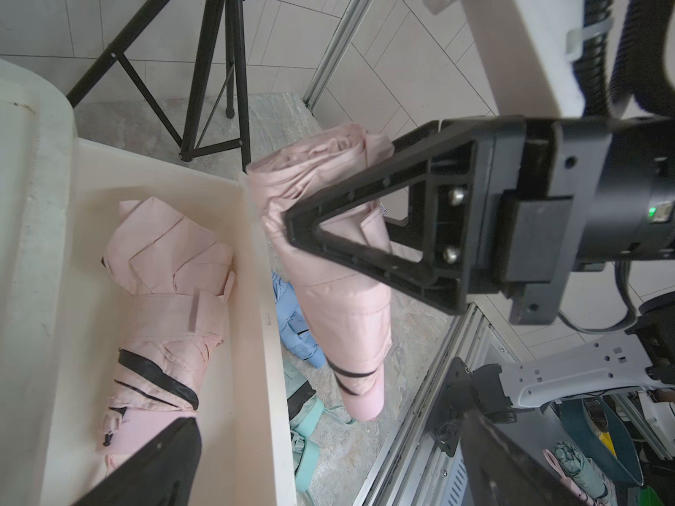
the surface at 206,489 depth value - 7.9 in
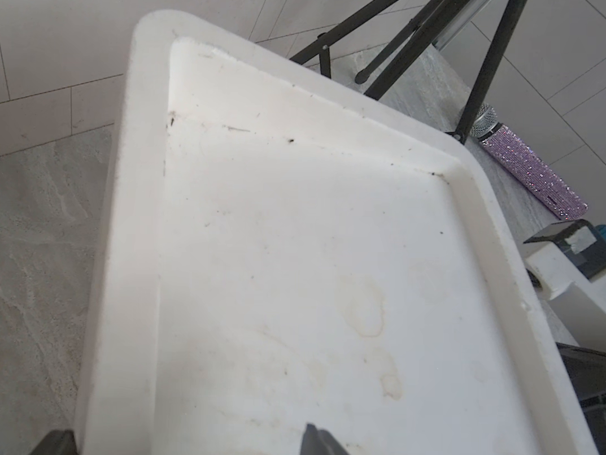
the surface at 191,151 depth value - 5.6 in
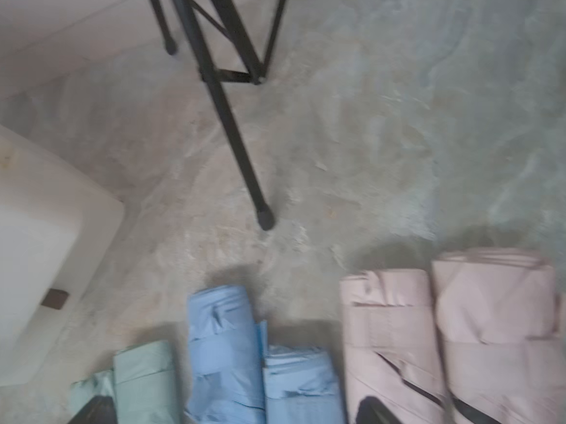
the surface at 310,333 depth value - 12.6 in
